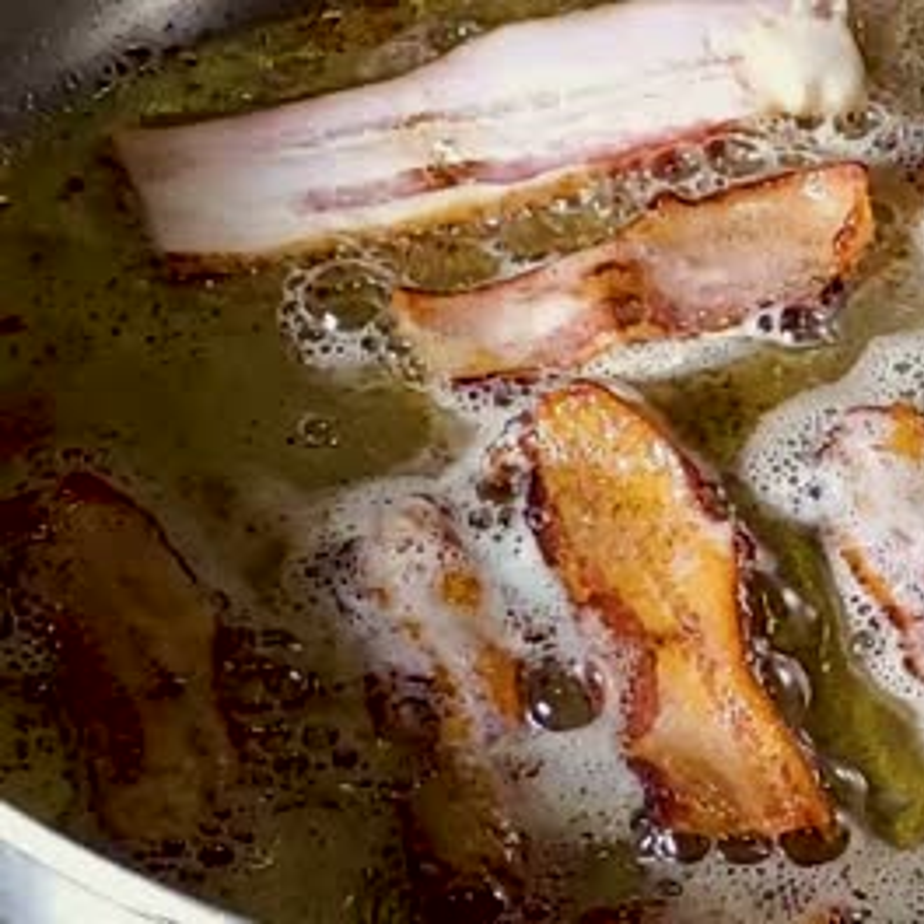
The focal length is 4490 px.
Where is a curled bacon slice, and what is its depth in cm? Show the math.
Position in the image: (659, 278)
Endpoints: (418, 348), (869, 218)
Apparent size = sqrt((869 - 418)^2 + (348 - 218)^2) = 469 px
True size: about 9.5 cm
Distance = focal length * true size / apparent size = 4490 * 9.5 / 469 = 90.9 cm
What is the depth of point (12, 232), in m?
0.934
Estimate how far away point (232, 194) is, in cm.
93.1
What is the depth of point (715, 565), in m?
0.849
